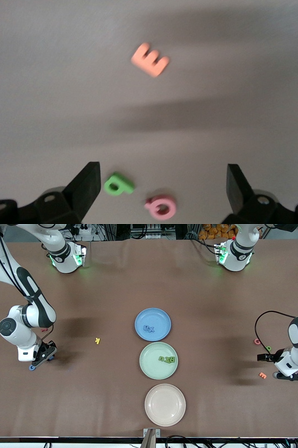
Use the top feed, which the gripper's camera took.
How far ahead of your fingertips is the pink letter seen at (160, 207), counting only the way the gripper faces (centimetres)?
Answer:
Roughly 9.9 cm ahead of the tips.
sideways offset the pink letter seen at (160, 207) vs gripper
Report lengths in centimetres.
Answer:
Just about 1.1 cm to the left.
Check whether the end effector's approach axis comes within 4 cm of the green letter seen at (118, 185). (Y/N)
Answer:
N
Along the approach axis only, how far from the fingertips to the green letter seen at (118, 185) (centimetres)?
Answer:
Roughly 9.2 cm.
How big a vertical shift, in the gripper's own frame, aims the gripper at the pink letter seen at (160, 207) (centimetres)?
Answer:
Looks like 9.1 cm down.
